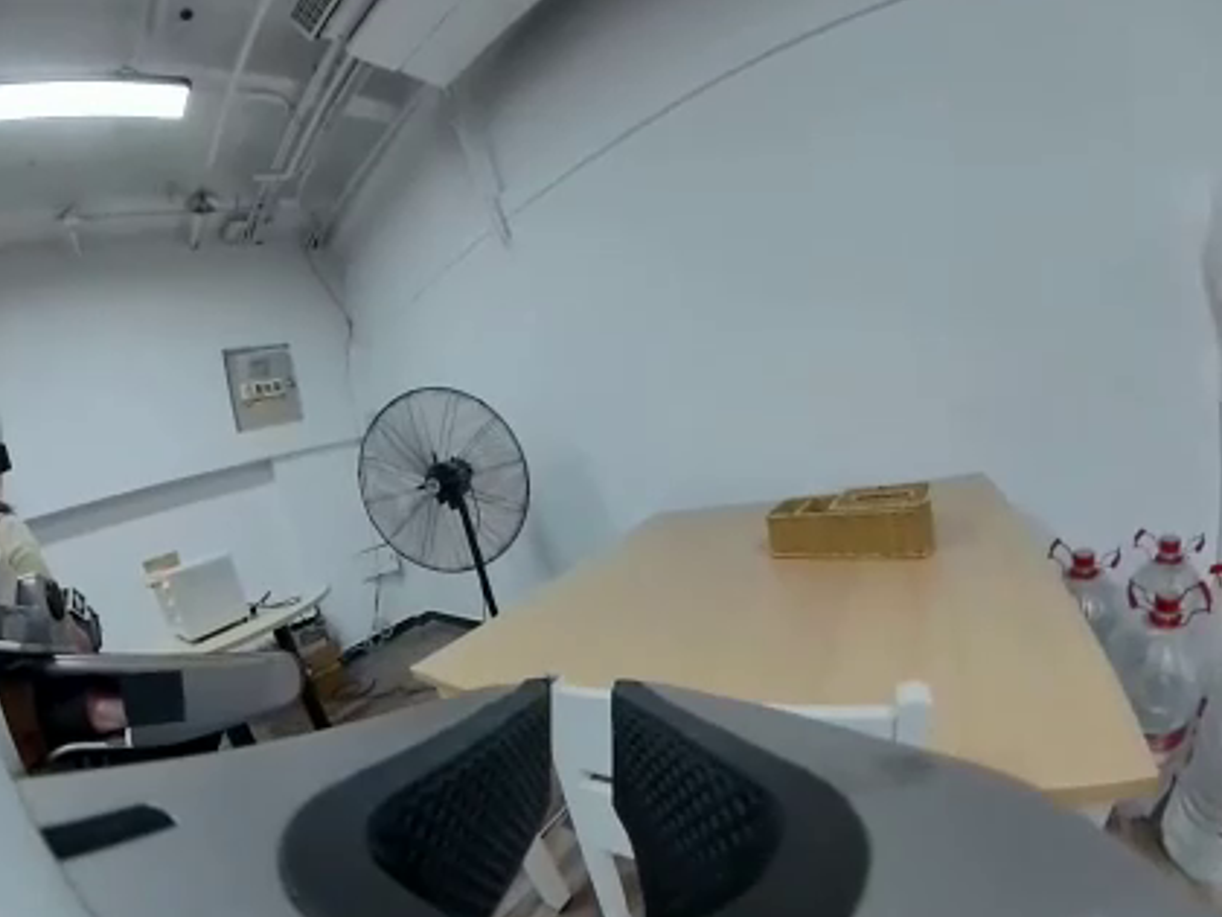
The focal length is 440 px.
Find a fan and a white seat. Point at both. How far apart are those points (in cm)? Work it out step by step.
Fan: pixel (443, 455), depth ≈ 197.9 cm
White seat: pixel (580, 708), depth ≈ 45.4 cm
Offset across the image ≈ 69.7 cm
Depth offset = 197.9 - 45.4 = 152.5 cm
Total distance = sqrt(offset across the image^2 + depth offset^2) = sqrt(69.7^2 + 152.5^2) = 167.7 cm
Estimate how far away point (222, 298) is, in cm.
267.1
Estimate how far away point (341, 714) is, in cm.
222.6
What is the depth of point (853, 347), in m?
1.232
